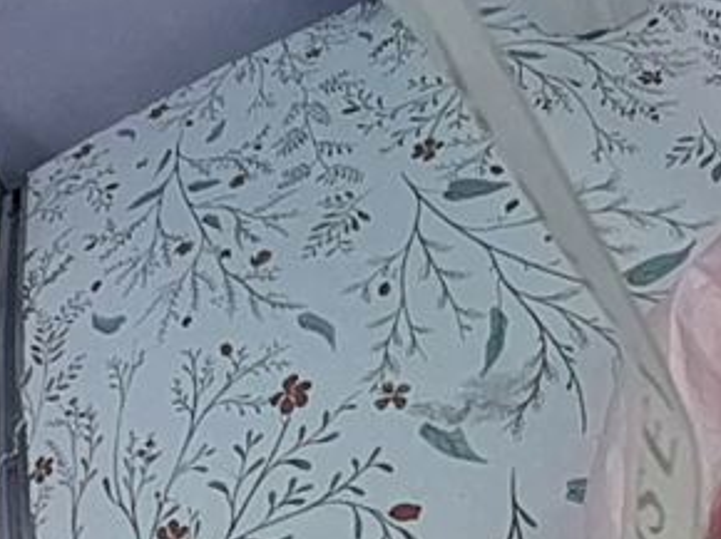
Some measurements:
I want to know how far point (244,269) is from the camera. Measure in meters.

It's about 0.424 meters away.

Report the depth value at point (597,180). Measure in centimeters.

Roughly 37.9 centimeters from the viewpoint.

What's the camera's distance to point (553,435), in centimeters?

Its depth is about 28.6 centimeters.

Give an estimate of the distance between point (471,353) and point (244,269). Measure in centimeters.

Straight line: 14.2 centimeters.

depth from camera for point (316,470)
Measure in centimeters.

The depth is 31.4 centimeters.

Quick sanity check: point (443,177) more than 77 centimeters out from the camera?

No.

